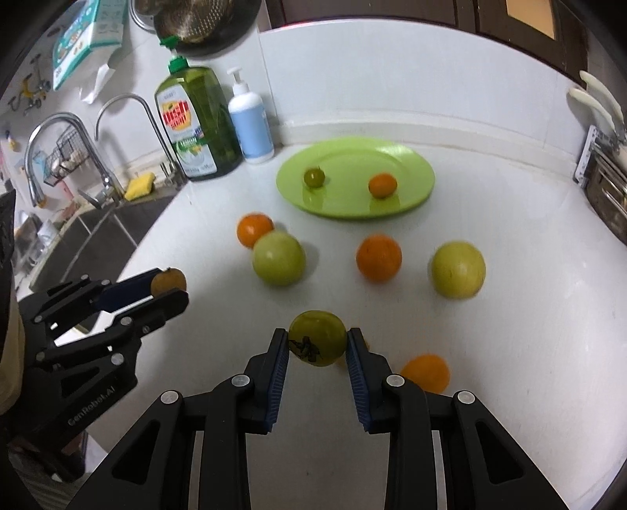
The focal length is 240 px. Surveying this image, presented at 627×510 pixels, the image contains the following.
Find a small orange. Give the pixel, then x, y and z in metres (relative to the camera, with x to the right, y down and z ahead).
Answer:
(427, 373), at (0.071, 0.066, 0.133)

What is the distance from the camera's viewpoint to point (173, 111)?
0.281 meters

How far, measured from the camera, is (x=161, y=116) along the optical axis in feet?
0.954

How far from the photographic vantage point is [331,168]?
0.342 metres

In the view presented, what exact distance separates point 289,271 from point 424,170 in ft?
0.787

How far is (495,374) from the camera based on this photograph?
14.3 cm

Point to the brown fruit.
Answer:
(167, 281)

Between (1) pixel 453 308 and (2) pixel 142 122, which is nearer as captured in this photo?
(1) pixel 453 308

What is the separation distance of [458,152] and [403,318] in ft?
1.221

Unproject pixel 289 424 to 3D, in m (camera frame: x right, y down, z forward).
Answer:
(-0.020, 0.113, 0.149)

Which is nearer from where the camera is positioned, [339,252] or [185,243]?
[339,252]

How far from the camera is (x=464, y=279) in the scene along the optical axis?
0.533 feet

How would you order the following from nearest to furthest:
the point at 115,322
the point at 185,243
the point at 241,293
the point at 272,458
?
1. the point at 115,322
2. the point at 272,458
3. the point at 241,293
4. the point at 185,243

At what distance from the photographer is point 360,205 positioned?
275 mm

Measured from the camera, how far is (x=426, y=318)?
0.186 meters

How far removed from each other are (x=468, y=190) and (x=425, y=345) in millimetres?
248

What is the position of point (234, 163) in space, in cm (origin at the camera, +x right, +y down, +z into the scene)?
(-15.3, -19.6, 40.1)

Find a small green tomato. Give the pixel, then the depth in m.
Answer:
(318, 337), 0.105 m

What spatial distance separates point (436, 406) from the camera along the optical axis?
0.211 feet

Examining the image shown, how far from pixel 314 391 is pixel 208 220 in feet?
0.883
